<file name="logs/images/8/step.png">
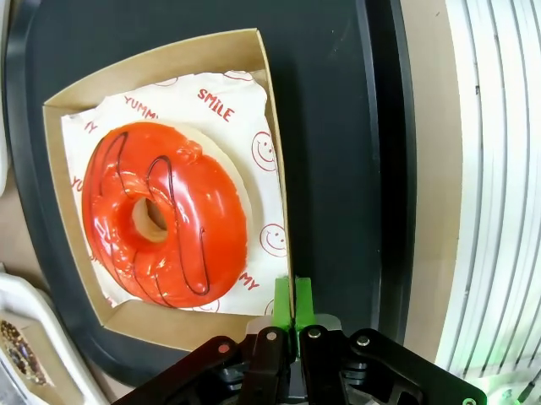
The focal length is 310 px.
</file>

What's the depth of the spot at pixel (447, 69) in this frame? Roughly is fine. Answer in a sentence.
It's roughly 12 cm from the lens.

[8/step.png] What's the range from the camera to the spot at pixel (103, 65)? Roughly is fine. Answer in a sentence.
The camera is 15 cm from the spot at pixel (103, 65).

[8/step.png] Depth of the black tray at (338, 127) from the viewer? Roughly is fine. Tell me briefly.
14 cm or so.

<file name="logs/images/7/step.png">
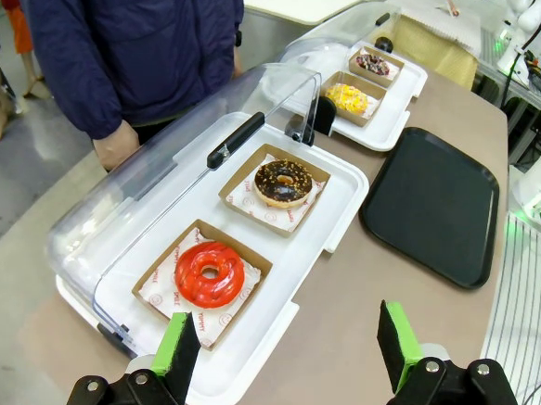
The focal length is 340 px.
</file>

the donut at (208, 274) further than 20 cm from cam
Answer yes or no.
yes

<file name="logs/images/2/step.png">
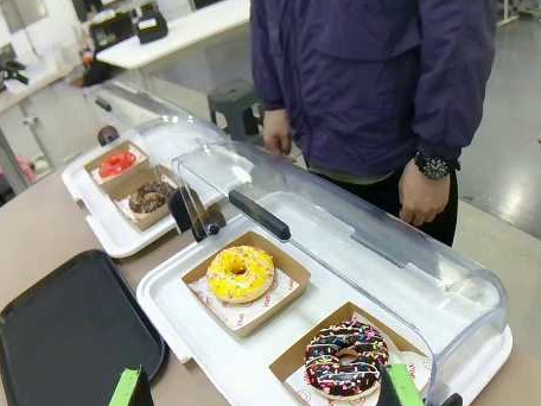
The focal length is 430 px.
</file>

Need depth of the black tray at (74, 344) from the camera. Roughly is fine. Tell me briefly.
59 cm or so.

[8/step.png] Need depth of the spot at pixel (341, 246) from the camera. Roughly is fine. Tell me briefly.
16 cm or so.

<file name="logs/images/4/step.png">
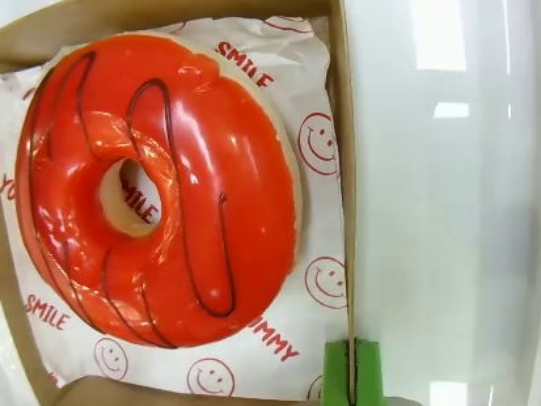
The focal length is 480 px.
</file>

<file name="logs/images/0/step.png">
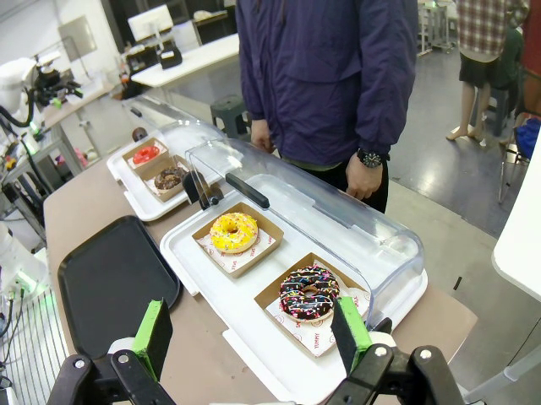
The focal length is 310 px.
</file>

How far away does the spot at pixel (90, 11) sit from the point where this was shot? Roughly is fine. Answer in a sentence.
Its depth is about 334 cm.

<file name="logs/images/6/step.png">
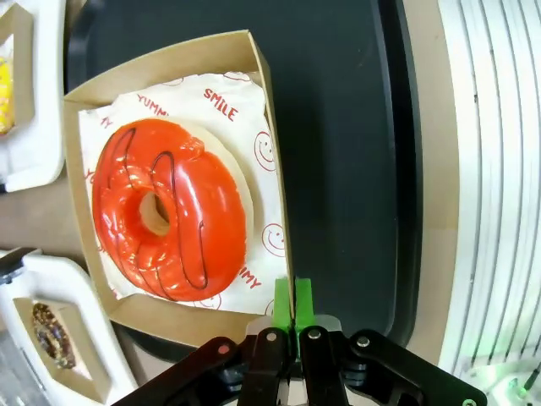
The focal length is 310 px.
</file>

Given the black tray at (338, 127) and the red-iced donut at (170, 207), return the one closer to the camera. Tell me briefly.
The red-iced donut, I think.

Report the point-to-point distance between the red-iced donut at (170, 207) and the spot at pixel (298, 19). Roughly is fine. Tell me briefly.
Approximately 15 cm.

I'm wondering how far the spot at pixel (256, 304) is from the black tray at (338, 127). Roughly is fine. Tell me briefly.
About 12 cm, straight-line.

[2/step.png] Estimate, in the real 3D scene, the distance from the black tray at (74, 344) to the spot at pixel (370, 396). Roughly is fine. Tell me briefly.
Roughly 45 cm.

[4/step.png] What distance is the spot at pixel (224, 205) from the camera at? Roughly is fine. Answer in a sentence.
It's 11 cm away.

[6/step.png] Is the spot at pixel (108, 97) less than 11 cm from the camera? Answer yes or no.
no

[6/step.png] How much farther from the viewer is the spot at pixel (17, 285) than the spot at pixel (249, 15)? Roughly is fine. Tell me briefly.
14 cm behind.

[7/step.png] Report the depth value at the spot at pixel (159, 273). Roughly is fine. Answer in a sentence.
That's 43 cm.

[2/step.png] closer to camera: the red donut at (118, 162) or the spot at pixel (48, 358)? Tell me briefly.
Should be the spot at pixel (48, 358).

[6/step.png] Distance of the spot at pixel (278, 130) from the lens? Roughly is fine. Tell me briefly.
About 20 cm.

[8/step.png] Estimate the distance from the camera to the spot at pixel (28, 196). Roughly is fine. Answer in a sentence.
Its depth is about 19 cm.

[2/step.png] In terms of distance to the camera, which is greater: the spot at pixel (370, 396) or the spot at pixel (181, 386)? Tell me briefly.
Probably the spot at pixel (181, 386).

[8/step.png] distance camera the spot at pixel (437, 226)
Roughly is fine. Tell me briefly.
14 cm from the camera.

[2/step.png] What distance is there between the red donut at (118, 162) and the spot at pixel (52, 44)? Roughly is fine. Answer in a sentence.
They're about 418 cm apart.

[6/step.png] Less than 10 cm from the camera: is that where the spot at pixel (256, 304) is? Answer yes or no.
no

